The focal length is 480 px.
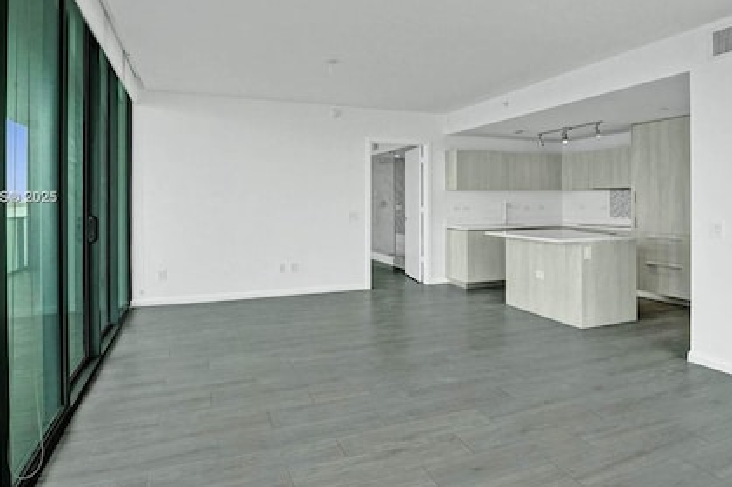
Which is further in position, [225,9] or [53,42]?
[225,9]

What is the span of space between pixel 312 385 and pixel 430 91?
3845mm

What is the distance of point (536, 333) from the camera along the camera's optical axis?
4.70m

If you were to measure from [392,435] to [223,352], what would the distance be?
2.05m

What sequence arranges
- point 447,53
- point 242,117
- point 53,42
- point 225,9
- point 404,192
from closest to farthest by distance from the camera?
point 53,42 → point 225,9 → point 447,53 → point 242,117 → point 404,192

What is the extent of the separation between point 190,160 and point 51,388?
12.4 feet

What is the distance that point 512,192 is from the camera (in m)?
7.87

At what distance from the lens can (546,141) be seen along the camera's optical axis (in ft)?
25.8

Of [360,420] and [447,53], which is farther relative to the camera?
[447,53]

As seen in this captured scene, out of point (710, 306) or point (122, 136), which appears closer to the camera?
point (710, 306)

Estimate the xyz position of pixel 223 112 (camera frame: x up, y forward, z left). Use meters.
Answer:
(1.73, 6.21, 1.84)

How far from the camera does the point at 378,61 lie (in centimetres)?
456

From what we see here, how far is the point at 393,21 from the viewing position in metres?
3.51

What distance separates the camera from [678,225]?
5.52 m

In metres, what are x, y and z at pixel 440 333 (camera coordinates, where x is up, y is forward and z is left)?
(-0.85, 4.75, -0.74)

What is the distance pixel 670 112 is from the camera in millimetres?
5196

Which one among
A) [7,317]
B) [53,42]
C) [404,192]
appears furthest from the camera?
[404,192]

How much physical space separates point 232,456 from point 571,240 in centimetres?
371

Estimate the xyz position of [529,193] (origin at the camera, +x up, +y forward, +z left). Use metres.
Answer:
(0.87, 8.00, -2.81)

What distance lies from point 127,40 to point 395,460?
394cm

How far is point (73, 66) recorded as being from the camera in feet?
10.3

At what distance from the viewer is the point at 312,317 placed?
5.44m

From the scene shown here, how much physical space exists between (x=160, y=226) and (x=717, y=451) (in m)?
5.77
